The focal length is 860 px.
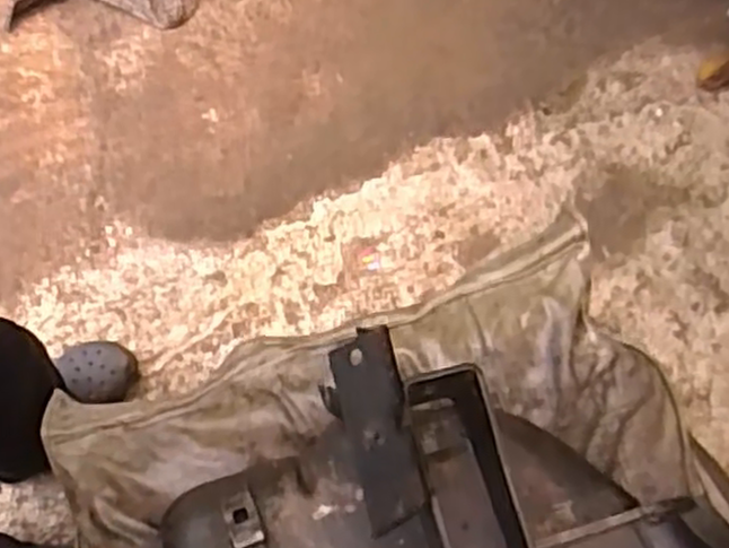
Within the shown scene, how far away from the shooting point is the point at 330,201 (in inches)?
51.97

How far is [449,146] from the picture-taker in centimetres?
135.9

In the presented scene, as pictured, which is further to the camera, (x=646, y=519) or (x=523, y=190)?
(x=523, y=190)

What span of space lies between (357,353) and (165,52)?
997 mm

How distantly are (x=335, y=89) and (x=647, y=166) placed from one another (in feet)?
1.63

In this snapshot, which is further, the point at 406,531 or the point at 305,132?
the point at 305,132

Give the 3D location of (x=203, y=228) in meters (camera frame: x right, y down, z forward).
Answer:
(-0.255, -0.071, 1.333)

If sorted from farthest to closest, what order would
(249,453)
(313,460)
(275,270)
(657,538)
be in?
(275,270)
(249,453)
(313,460)
(657,538)

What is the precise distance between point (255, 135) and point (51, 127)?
314 mm

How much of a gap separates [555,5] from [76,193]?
0.81 m

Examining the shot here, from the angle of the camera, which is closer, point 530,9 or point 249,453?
point 249,453

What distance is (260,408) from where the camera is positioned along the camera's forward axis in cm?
68.5

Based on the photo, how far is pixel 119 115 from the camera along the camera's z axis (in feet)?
4.21

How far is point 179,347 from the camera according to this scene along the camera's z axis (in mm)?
1253

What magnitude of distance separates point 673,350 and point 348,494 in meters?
0.89

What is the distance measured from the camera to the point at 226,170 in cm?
129.4

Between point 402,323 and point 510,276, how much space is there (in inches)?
3.86

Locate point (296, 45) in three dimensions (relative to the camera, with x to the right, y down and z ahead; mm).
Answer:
(-111, -361, 1366)

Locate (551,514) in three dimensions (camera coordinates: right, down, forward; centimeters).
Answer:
(11.9, 15.7, 57.3)

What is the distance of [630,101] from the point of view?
4.643 ft

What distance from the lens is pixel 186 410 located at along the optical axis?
697 mm

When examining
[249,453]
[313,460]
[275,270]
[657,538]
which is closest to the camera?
[657,538]

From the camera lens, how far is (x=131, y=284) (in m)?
1.24
